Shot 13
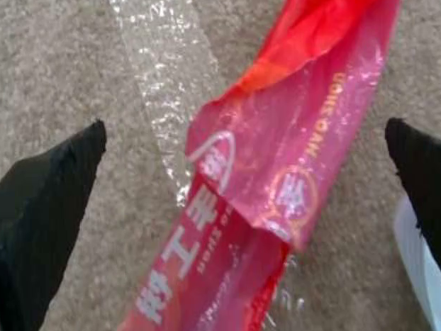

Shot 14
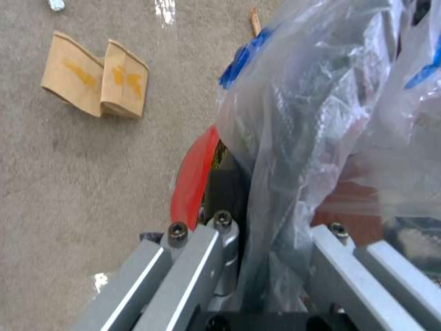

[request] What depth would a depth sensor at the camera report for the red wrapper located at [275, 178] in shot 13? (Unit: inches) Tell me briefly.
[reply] Somewhere near 4.6 in.
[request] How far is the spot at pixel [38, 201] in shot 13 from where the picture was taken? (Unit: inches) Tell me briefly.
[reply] 3.3 in or so.
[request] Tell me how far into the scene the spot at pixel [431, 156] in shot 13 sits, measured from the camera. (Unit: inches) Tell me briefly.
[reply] Looks like 4.0 in.
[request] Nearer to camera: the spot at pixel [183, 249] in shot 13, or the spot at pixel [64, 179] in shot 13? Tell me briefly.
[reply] The spot at pixel [64, 179] in shot 13, I think.
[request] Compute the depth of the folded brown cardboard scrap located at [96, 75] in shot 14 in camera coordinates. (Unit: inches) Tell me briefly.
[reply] Approximately 14.4 in.
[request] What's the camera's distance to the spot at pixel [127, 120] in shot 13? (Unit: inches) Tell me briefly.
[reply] About 6.5 in from the camera.
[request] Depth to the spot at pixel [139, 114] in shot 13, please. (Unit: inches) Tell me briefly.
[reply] Looks like 6.5 in.
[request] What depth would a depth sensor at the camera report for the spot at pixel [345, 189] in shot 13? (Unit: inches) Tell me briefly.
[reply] About 6.5 in.
